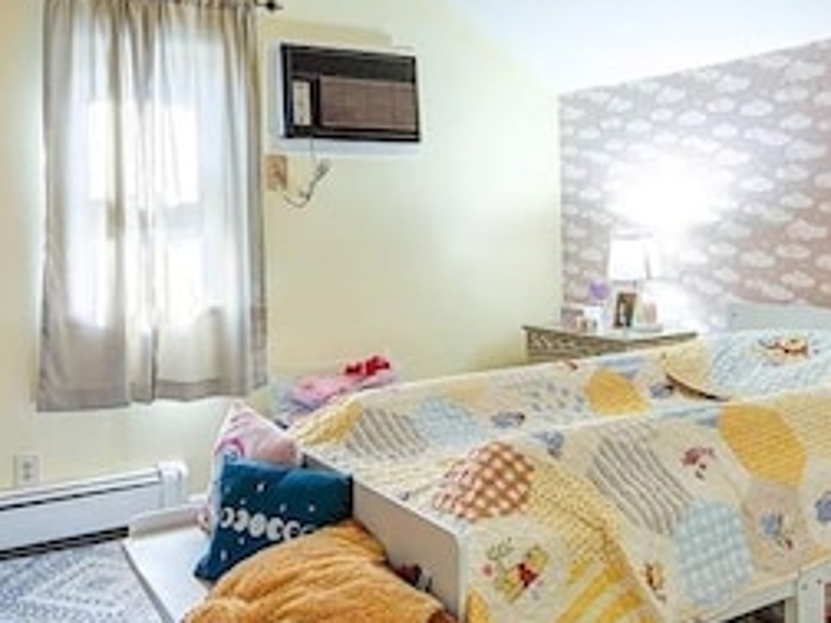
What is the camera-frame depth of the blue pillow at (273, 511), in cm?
180.4
